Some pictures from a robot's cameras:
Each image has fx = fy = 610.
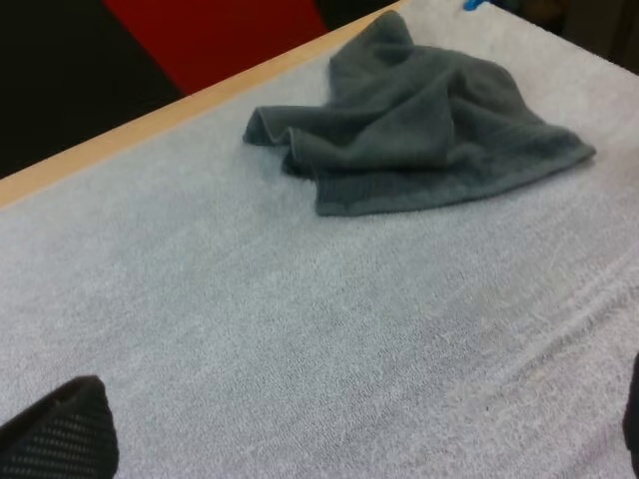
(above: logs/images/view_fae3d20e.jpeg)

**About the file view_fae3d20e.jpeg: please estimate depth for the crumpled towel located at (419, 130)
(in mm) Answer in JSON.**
{"result_mm": 600}

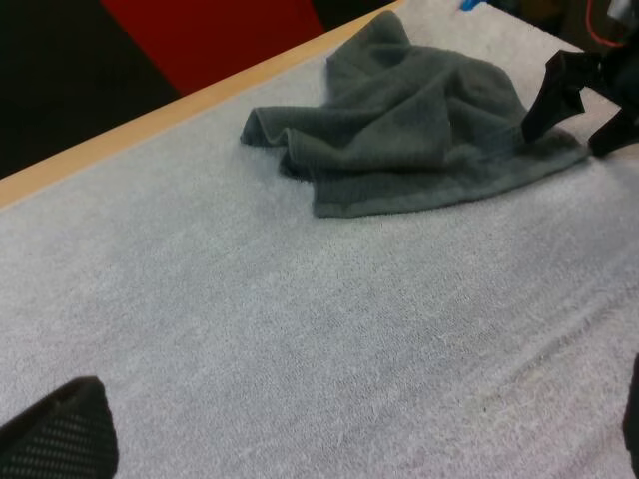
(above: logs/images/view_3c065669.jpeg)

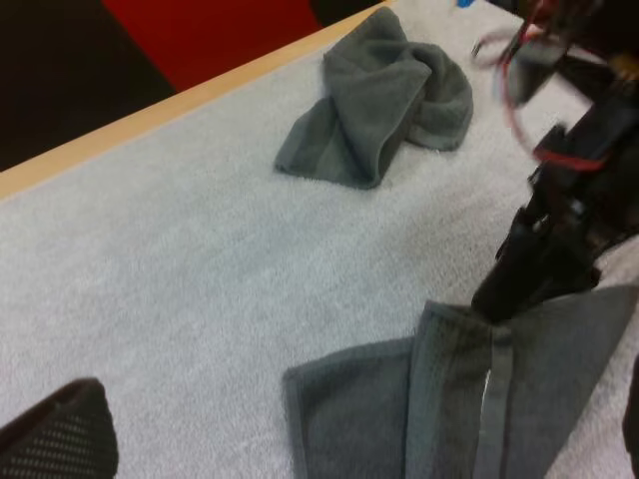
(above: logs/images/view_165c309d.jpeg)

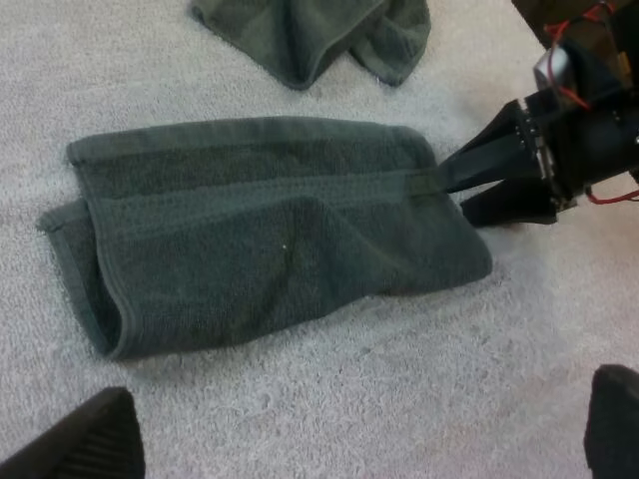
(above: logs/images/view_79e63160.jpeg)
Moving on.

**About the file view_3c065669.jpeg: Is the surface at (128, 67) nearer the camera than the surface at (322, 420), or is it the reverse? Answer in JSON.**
{"result": "surface at (322, 420)"}

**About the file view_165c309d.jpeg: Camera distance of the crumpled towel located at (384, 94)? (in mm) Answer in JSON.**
{"result_mm": 621}

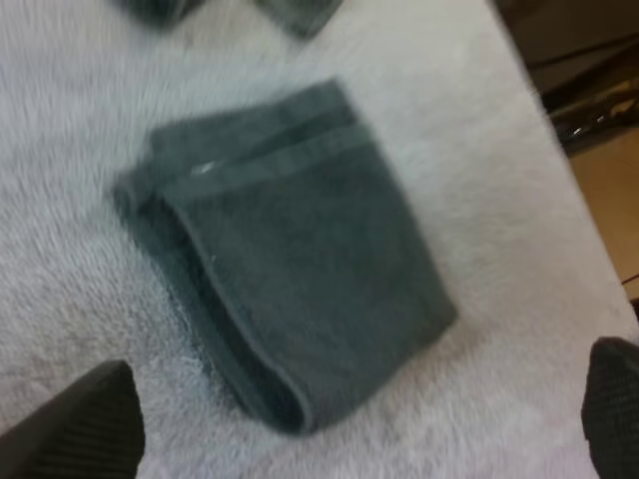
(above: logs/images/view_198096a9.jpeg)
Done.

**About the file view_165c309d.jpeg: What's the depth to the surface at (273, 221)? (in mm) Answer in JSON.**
{"result_mm": 552}

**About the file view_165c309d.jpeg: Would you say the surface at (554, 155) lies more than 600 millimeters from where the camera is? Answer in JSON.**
{"result": false}

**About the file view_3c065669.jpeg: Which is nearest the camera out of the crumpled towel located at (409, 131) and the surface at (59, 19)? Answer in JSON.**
{"result": "crumpled towel located at (409, 131)"}

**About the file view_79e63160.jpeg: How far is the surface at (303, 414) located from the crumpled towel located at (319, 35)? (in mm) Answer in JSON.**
{"result_mm": 295}

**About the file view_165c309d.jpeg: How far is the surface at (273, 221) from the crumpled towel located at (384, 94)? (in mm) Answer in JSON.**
{"result_mm": 184}

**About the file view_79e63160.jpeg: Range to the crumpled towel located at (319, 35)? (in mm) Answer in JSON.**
{"result_mm": 484}

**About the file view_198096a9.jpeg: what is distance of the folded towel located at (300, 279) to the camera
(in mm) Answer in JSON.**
{"result_mm": 299}

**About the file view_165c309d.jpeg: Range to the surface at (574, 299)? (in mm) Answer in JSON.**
{"result_mm": 483}

